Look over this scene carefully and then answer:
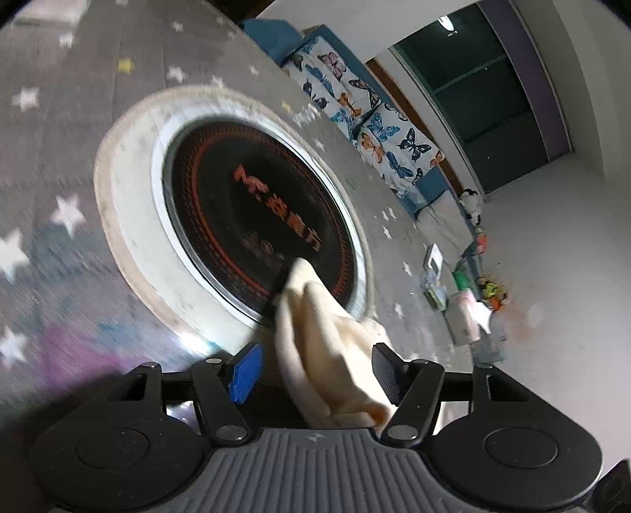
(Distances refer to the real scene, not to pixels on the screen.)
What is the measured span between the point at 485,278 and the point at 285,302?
2641 millimetres

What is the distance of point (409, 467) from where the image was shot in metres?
0.047

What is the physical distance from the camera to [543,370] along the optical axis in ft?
5.335

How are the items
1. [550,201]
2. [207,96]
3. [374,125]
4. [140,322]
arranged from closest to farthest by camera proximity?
[140,322] < [207,96] < [374,125] < [550,201]

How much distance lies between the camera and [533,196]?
8.009 ft

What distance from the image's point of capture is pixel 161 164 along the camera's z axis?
0.179 m

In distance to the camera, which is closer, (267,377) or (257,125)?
(267,377)

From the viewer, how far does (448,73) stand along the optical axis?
2.046 m

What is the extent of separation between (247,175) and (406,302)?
0.284 metres

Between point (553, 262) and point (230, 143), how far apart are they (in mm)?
2776

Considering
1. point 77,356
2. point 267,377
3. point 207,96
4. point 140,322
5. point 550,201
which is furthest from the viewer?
point 550,201

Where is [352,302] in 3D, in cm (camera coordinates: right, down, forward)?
(3.7, 2.5, 30.7)

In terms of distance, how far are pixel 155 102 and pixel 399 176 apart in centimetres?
197.6

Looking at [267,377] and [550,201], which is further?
[550,201]

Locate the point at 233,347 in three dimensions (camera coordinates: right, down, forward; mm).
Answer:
(-52, 43, 172)

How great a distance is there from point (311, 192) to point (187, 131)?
0.539 ft

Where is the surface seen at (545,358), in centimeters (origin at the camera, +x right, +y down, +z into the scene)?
(172.5, 61.0, 166.3)

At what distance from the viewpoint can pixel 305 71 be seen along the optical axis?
4.463 ft

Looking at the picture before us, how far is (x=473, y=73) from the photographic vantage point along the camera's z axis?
1985mm

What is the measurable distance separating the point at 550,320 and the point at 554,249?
2.295ft

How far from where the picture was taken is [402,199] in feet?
6.831

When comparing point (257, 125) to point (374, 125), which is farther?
point (374, 125)

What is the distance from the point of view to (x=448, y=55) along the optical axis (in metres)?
1.902
